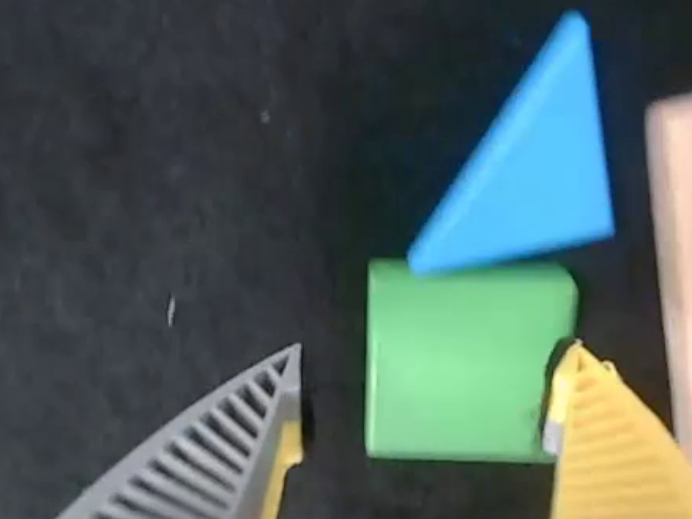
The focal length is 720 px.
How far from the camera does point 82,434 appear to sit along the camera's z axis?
13.7cm

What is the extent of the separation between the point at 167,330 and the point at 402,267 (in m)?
0.04

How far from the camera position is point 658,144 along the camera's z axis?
111 millimetres

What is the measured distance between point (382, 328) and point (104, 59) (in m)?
0.06

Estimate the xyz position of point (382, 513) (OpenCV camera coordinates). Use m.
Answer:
(0.007, 0.050, 0.143)

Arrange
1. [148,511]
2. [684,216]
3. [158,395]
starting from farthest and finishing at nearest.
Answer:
[158,395], [684,216], [148,511]

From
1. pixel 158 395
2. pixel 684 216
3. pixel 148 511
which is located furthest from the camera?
pixel 158 395

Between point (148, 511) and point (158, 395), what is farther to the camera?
point (158, 395)

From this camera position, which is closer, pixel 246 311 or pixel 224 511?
pixel 224 511

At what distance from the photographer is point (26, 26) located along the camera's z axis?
111mm

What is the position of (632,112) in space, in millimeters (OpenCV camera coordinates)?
(45, -23, 113)

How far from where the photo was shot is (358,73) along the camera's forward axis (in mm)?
112

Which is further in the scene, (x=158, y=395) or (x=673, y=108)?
(x=158, y=395)

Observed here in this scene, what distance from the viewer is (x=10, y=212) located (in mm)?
121

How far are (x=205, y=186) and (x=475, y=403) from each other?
58 millimetres

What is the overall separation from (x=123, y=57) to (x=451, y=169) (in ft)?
0.18

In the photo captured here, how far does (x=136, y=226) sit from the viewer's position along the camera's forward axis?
0.400ft

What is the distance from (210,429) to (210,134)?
0.152 feet

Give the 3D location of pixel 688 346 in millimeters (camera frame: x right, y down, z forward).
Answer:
(57, 14, 120)

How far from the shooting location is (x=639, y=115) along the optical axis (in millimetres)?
113

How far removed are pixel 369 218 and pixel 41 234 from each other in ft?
0.18

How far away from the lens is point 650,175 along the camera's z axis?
0.12 meters

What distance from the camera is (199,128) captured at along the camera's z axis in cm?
11.6
